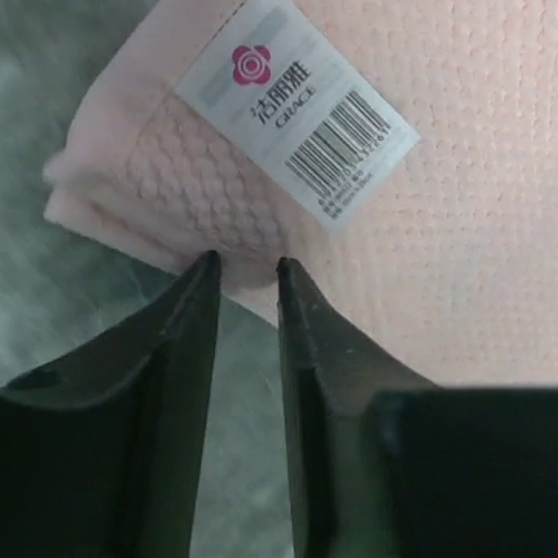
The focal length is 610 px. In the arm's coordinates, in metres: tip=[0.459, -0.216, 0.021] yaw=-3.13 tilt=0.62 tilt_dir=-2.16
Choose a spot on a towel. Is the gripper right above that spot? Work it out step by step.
Towel: pixel (506, 101)
Going straight down, the gripper lands at: (245, 268)
Gap right in the picture ≈ 0.067 m
Gap up in the picture ≈ 0.038 m
Picture right, in the arm's axes = (cos(yaw), sin(yaw)) = (cos(-3.13), sin(-3.13)) = (-1.000, -0.012)
Picture up, in the arm's axes = (-sin(yaw), cos(yaw)) = (0.012, -1.000)
Move = gap right · picture right + gap up · picture up = 0.067 · (-1.000, -0.012) + 0.038 · (0.012, -1.000) = (-0.067, -0.039) m
Target = tip + move = (0.459, -0.216) + (-0.067, -0.039) = (0.392, -0.255) m
Length of the move = √((-0.067)² + (-0.039)²) = 0.078 m
Lined up (within 0.02 m)? 0.078 ≥ 0.02, so no
